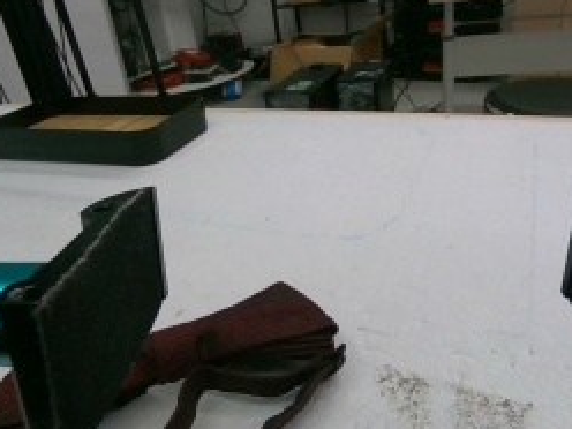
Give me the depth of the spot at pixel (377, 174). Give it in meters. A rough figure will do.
0.34
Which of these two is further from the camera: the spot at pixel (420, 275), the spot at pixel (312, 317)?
spot at pixel (420, 275)
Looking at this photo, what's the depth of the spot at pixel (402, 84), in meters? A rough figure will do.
2.81
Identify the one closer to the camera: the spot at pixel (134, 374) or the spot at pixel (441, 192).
spot at pixel (134, 374)
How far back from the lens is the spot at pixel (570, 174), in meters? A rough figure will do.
0.30
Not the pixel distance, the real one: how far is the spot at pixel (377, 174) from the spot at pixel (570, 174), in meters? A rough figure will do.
0.12
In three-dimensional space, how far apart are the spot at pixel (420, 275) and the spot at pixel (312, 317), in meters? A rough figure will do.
0.07
